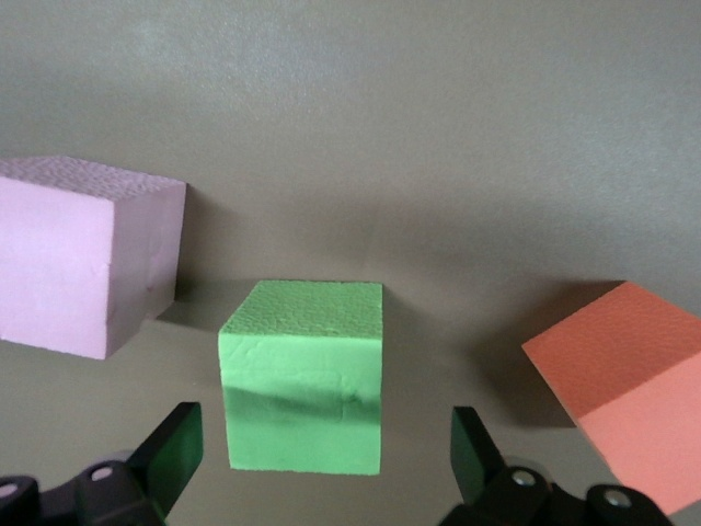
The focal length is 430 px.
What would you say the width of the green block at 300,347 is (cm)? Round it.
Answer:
approximately 6 cm
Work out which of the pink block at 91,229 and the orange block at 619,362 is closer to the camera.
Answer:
the pink block
